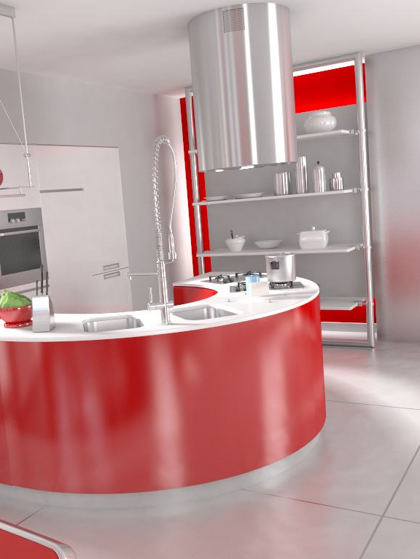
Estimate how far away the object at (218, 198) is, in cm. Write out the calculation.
Endpoints: (205, 199), (227, 197)
Actual size ≈ 21.5 cm
Size in the image = √((227 − 205)² + (199 − 197)²) = 22 px
Focal length ≈ 650 px
Depth = focal length × actual size ÷ size in the image = 650 × 21.5 ÷ 22 = 635.2 cm
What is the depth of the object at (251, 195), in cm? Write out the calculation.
Endpoints: (236, 196), (263, 194)
Actual size ≈ 25.7 cm
Size in the image = √((263 − 236)² + (196 − 194)²) = 27 px
Depth = focal length × actual size ÷ size in the image = 650 × 25.7 ÷ 27 = 618.7 cm
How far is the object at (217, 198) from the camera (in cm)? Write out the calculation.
Endpoints: (205, 199), (227, 197)
Actual size ≈ 21.7 cm
Size in the image = √((227 − 205)² + (199 − 197)²) = 22 px
Depth = focal length × actual size ÷ size in the image = 650 × 21.7 ÷ 22 = 641.1 cm
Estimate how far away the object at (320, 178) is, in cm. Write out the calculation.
Endpoints: (318, 161), (320, 192)
Actual size ≈ 28.2 cm
Size in the image = √((320 − 318)² + (192 − 161)²) = 31 px
Depth = focal length × actual size ÷ size in the image = 650 × 28.2 ÷ 31 = 591.3 cm
